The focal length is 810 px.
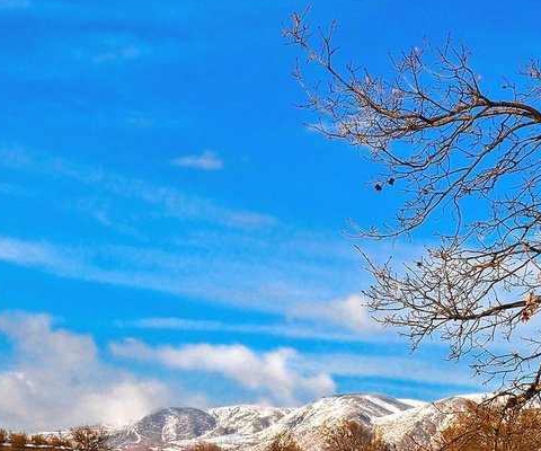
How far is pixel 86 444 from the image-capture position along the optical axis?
5866 cm

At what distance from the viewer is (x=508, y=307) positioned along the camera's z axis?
7858mm

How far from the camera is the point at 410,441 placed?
8.92m

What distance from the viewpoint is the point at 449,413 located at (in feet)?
26.3

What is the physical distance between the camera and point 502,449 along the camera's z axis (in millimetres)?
8135

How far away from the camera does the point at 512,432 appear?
8246 mm

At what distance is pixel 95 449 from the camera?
59188mm

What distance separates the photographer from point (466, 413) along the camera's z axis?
9142mm

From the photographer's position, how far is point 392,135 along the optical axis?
798 cm
